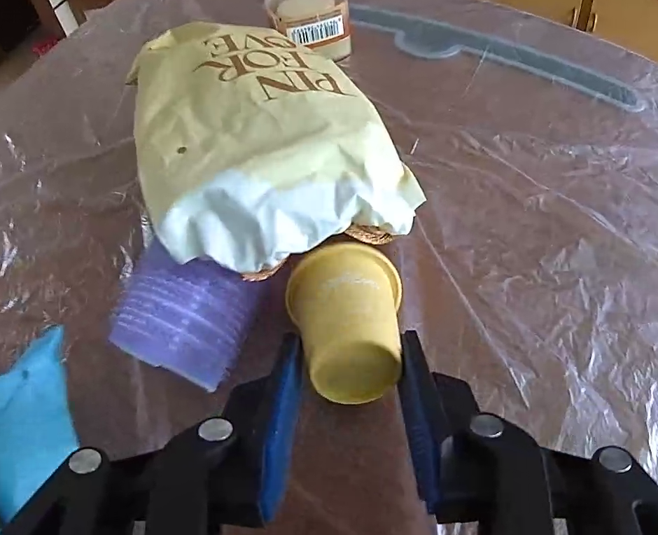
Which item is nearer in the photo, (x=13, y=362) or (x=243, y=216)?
(x=243, y=216)

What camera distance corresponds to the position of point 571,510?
64 millimetres

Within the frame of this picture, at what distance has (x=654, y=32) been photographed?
3.244 ft

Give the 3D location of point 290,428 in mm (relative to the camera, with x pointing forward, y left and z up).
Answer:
(96, 9, -38)

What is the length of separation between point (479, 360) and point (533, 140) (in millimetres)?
114

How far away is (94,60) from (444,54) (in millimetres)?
269

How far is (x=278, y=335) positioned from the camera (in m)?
0.152

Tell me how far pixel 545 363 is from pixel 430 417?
73 millimetres

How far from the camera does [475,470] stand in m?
0.072

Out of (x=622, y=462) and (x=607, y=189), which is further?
(x=607, y=189)

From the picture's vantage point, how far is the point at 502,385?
0.134m

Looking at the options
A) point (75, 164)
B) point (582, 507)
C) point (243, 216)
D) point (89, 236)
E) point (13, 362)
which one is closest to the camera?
point (582, 507)

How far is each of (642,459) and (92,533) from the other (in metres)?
0.160

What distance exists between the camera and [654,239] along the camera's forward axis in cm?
15.1

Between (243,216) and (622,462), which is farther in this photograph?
(243,216)

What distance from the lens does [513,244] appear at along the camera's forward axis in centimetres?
16.0

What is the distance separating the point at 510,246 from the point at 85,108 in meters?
0.274

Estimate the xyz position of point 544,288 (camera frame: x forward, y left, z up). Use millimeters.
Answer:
(149, -81, -8)

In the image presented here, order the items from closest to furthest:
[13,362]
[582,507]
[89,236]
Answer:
[582,507]
[13,362]
[89,236]

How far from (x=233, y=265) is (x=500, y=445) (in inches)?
3.16

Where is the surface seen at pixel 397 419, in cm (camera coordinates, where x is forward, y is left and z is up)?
(13.4, -2.2, -5.0)

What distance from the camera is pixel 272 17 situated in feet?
0.704

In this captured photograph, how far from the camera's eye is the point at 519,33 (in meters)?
0.233
